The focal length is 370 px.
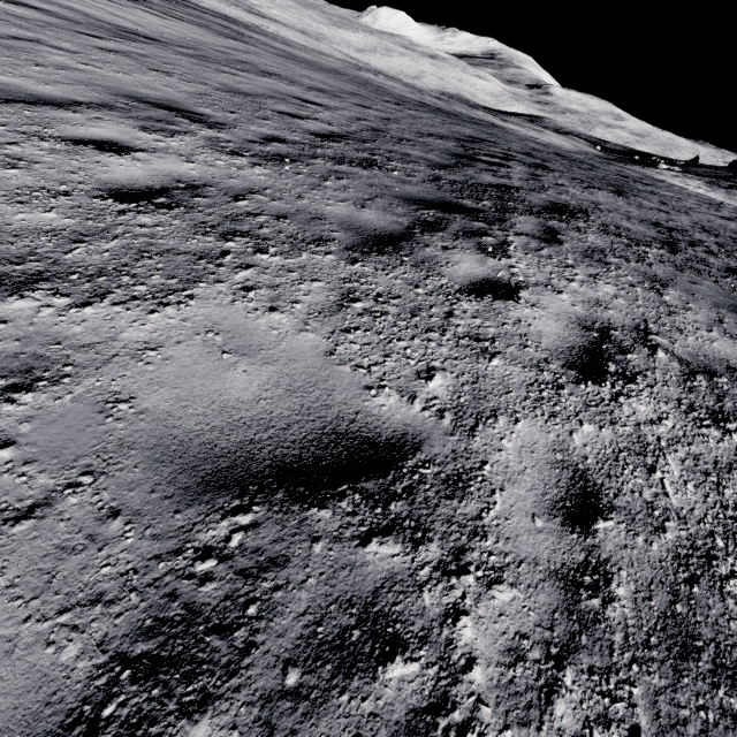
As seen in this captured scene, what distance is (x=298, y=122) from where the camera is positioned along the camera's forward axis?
21.5 ft

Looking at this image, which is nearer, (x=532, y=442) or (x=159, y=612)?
(x=159, y=612)

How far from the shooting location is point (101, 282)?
236cm

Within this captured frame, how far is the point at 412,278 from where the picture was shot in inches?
127

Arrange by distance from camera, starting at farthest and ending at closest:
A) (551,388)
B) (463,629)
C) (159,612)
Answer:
(551,388) → (463,629) → (159,612)

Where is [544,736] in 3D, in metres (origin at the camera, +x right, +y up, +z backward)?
(0.61, -1.29, -1.29)

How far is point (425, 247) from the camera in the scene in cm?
373

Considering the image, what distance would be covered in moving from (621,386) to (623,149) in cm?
9381

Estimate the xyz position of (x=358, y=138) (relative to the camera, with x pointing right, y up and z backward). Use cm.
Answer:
(-18, 430, -689)

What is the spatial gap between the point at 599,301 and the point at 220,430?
3744 mm

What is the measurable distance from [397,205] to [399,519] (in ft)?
12.5

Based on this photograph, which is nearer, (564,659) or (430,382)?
(564,659)

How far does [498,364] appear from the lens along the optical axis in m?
2.68

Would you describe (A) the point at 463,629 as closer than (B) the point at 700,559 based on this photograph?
Yes

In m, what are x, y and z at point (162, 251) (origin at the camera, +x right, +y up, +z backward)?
(-1.53, 0.87, -2.74)

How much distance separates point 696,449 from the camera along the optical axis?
2523mm

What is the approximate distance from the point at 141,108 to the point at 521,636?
6.53m

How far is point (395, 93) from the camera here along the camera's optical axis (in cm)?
1566

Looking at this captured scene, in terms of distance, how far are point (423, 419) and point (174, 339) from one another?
5.05 feet

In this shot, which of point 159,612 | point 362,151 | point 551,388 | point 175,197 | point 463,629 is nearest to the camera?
point 159,612

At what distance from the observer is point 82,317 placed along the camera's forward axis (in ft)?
6.97

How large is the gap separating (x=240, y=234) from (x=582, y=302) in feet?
10.8

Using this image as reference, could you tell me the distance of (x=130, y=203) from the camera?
3.15m
